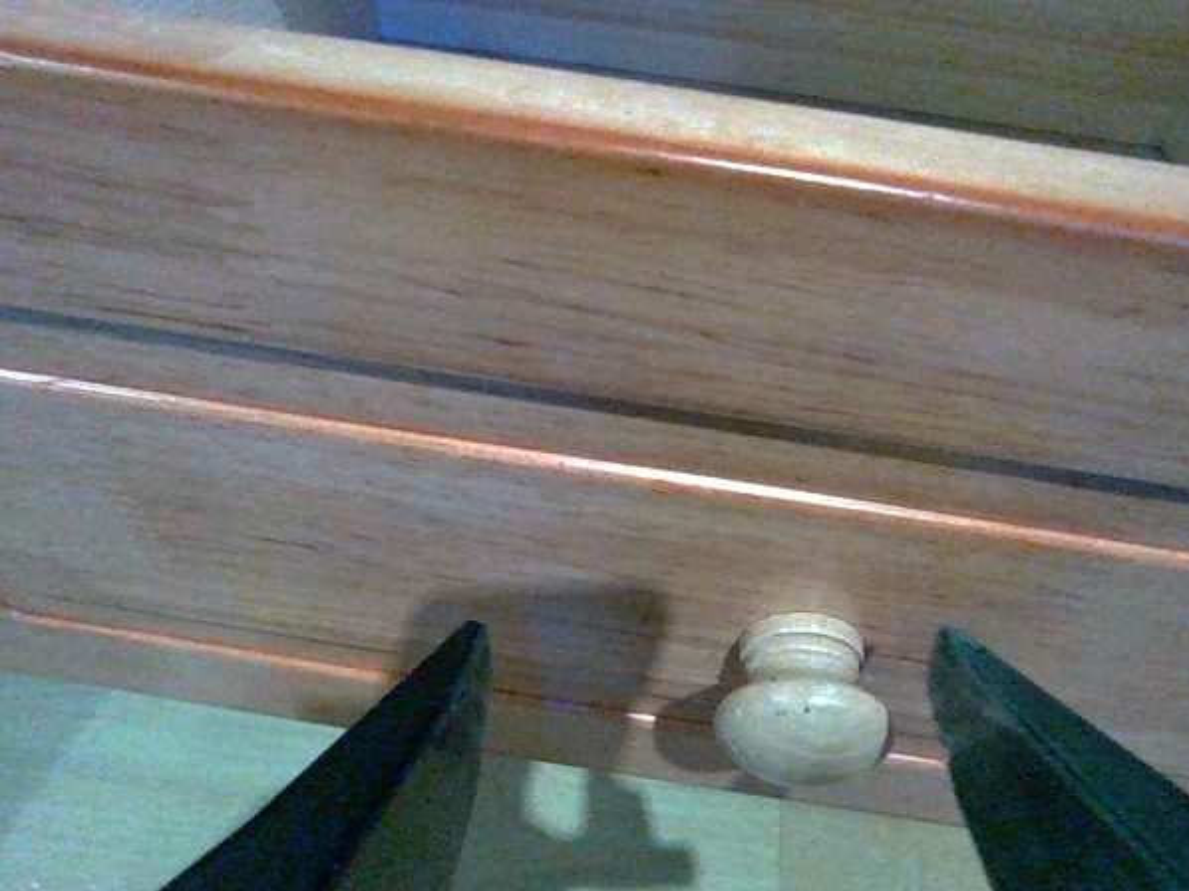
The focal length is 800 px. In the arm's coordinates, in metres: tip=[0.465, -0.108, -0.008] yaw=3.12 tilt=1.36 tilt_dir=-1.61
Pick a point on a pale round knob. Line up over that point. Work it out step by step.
Pale round knob: pixel (800, 701)
Going straight down, the gripper lands at: (705, 655)
Offset right in the picture: about 0.013 m
Offset up in the picture: about -0.004 m
Picture right, in the arm's axes = (cos(yaw), sin(yaw)) = (cos(3.12), sin(3.12)) = (-1.000, 0.022)
Picture up, in the arm's axes = (-sin(yaw), cos(yaw)) = (-0.022, -1.000)
Move = offset right * picture right + offset up * picture up = 0.013 * (-1.000, 0.022) + (-0.004) * (-0.022, -1.000) = (-0.013, 0.004) m
Goal = tip + move = (0.465, -0.108) + (-0.013, 0.004) = (0.452, -0.104) m
Length of the move = sqrt((-0.013)^2 + 0.004^2) = 0.014 m
Lined up before moving (within 0.02 m)? 0.014 < 0.02, so yes
